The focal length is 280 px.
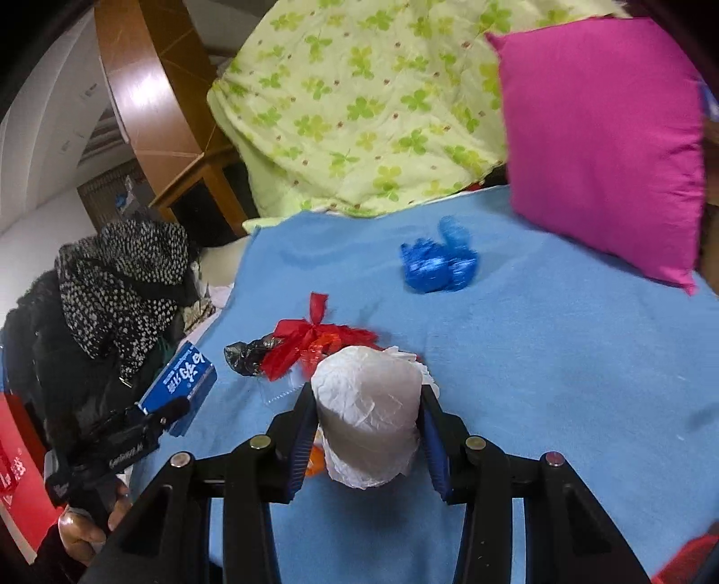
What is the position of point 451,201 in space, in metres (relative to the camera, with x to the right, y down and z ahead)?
(0.222, -0.291, 0.633)

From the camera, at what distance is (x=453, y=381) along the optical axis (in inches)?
9.96

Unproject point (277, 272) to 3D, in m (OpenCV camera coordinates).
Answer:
(-0.211, -0.107, 0.649)

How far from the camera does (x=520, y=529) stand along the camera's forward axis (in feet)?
0.432

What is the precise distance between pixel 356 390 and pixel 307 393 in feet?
0.072

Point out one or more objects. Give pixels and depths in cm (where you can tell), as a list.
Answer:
- orange scrap [314,462]
- pink pillow [602,144]
- blue plastic bag [437,263]: 33.6 cm
- black plastic bag [249,355]: 37.0 cm
- green-patterned quilt [360,103]: 75.4 cm
- red plastic bag [314,340]: 30.3 cm

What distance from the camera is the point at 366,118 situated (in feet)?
2.559

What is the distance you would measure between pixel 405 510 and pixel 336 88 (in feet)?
3.683

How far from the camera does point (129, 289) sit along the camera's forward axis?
55.0 centimetres

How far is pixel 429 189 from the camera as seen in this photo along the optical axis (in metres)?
0.755

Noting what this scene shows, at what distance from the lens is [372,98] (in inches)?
29.06

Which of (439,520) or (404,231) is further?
(404,231)

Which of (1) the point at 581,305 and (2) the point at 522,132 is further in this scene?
(2) the point at 522,132

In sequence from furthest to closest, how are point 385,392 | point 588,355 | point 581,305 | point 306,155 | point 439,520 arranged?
point 306,155
point 581,305
point 588,355
point 439,520
point 385,392

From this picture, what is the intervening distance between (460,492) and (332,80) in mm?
1118

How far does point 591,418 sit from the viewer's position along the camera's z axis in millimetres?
165

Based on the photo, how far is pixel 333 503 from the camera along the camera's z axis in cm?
20.6

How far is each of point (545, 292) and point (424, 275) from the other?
15.8 centimetres
